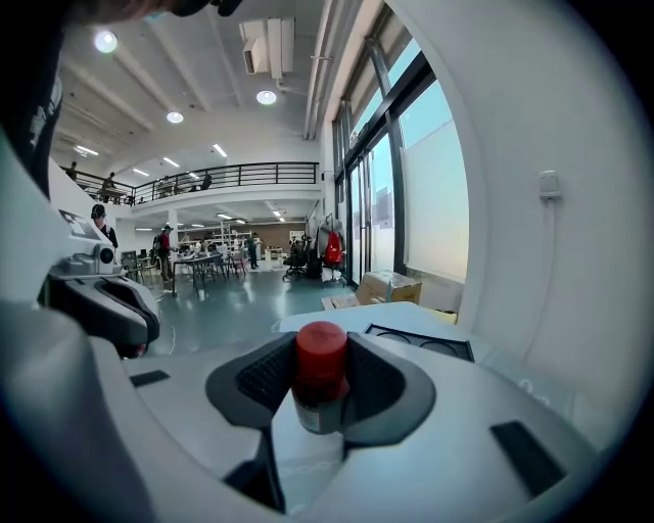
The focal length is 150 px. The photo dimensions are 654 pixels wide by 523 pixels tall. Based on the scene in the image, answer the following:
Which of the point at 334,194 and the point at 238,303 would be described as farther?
the point at 334,194

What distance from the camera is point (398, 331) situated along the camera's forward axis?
1.120 feet

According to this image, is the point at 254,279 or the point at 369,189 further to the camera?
the point at 254,279

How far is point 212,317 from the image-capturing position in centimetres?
194.3

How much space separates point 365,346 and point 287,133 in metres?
5.430

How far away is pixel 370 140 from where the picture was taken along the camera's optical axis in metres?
1.887

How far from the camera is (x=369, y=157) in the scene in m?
2.097

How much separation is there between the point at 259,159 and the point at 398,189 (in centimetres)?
412.3

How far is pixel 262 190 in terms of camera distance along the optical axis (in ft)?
12.874

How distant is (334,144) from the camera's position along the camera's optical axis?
11.903 feet

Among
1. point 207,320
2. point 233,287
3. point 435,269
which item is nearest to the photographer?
point 435,269

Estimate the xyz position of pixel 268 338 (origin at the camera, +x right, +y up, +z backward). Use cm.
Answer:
(-3.4, -4.8, -8.3)

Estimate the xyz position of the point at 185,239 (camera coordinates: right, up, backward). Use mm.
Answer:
(-4347, 585, -3780)

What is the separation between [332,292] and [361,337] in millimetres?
2938

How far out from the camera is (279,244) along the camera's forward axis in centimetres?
464.3

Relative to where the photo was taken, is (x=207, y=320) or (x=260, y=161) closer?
(x=207, y=320)

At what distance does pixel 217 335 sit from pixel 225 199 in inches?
146.09

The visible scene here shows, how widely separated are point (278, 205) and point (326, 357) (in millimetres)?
4776

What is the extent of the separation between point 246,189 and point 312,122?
2698mm

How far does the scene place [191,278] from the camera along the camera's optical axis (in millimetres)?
3583

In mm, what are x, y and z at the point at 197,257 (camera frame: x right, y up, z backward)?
(-2622, 10, -2623)

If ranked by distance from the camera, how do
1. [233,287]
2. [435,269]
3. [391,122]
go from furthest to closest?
[233,287] → [391,122] → [435,269]

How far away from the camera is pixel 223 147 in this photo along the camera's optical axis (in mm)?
3470
